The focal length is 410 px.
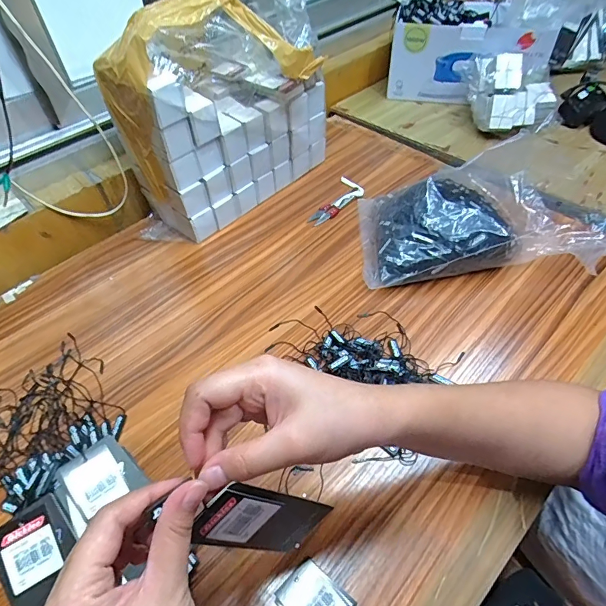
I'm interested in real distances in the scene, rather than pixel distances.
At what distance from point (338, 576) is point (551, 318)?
14.35 inches

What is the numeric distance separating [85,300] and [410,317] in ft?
1.363

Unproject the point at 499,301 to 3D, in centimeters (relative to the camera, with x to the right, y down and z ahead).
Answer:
(24.0, -0.2, 50.4)

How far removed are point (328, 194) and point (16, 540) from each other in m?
0.556

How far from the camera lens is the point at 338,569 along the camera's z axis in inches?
13.27

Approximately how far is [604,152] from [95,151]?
31.52 inches

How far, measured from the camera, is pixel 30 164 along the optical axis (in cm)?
56.7

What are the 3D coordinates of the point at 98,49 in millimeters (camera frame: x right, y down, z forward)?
(-273, -338, 545)

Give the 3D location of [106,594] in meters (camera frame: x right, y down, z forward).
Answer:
(-0.084, 0.125, 0.177)

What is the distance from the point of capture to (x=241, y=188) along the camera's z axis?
0.598m

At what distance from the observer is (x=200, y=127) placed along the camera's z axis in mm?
493

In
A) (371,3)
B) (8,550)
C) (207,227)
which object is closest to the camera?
(8,550)

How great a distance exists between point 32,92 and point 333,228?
0.433 m

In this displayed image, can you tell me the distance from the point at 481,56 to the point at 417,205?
1.342 feet

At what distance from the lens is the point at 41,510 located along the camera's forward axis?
1.035 feet

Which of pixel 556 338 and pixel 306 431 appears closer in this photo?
pixel 306 431

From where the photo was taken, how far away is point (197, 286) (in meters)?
0.544

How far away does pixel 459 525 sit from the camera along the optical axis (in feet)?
1.162

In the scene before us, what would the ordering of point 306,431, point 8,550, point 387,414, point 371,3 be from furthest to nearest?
point 371,3 → point 8,550 → point 387,414 → point 306,431

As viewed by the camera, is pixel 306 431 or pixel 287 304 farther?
pixel 287 304

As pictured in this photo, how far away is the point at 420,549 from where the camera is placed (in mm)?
344

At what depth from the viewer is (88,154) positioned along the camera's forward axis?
1.945 ft

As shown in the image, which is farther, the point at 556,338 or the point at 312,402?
the point at 556,338
